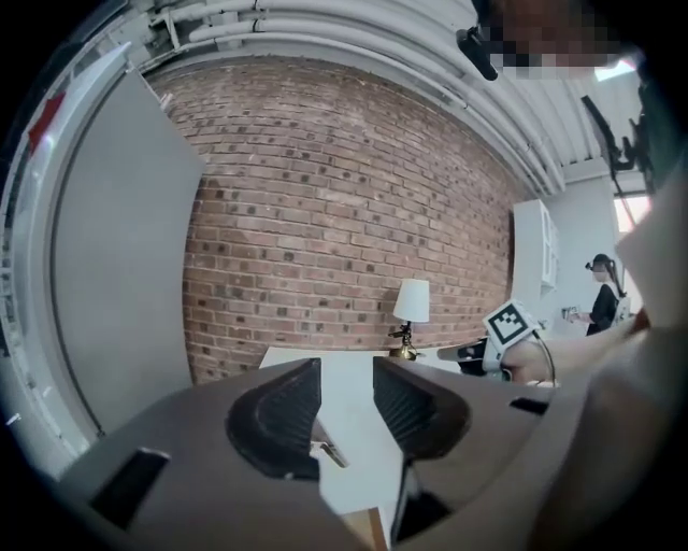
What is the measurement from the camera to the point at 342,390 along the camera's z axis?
47.7 cm

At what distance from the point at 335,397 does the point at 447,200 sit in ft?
3.777

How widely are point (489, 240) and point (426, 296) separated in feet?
2.924

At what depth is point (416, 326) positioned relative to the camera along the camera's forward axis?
84.4 cm

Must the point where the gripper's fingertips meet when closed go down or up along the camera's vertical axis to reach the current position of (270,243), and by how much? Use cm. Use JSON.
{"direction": "up", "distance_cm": 19.4}

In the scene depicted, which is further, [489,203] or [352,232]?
[489,203]

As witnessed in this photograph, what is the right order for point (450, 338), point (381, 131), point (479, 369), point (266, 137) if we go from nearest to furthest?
point (479, 369) → point (266, 137) → point (381, 131) → point (450, 338)

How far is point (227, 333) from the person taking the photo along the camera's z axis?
2.000 ft

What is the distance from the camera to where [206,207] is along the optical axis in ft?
1.809

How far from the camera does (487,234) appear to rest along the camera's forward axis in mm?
978

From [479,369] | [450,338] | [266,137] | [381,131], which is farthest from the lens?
[450,338]

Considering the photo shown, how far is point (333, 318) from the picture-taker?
725 millimetres

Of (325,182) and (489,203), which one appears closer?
(325,182)

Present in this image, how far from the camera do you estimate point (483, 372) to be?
0.720ft

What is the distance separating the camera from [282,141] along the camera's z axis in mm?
607

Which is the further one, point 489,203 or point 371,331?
point 489,203

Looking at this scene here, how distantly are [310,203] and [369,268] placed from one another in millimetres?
395

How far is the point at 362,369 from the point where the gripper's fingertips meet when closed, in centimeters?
60.0

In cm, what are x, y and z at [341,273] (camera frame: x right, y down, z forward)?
(-2.4, -1.5, 72.0)

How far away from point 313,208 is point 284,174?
20.7 cm

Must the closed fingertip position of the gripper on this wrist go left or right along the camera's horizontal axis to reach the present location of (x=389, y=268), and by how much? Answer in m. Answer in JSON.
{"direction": "right", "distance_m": 0.202}

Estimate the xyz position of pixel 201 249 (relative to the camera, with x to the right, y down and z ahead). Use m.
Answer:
(-0.627, -0.122, 0.561)

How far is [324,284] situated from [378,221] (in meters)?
0.397

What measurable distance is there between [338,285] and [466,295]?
863mm

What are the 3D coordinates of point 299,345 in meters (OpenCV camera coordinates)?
(-0.215, 0.314, 0.694)

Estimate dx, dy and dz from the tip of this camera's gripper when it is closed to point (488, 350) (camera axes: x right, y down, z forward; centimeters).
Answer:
(22.7, 6.7, 9.5)

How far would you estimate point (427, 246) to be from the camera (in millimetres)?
829
